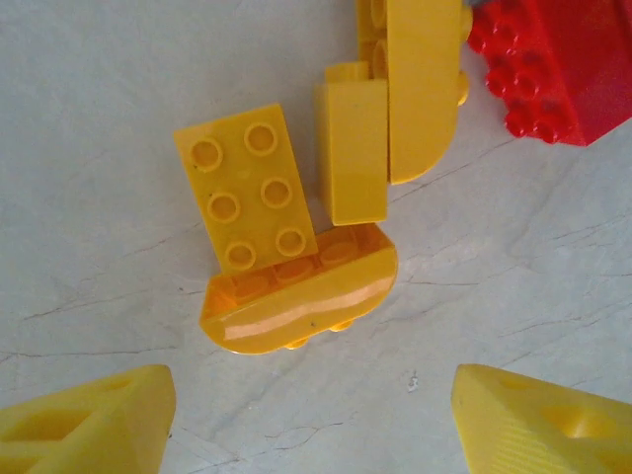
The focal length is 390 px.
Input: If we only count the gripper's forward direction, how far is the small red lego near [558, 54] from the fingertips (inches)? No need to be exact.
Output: 2
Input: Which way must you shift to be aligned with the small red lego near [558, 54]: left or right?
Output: right
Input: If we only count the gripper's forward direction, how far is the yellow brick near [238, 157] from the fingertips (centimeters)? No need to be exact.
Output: 4
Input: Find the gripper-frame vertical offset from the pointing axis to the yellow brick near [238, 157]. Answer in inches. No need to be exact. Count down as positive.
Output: -2
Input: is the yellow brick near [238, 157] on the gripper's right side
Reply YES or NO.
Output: NO
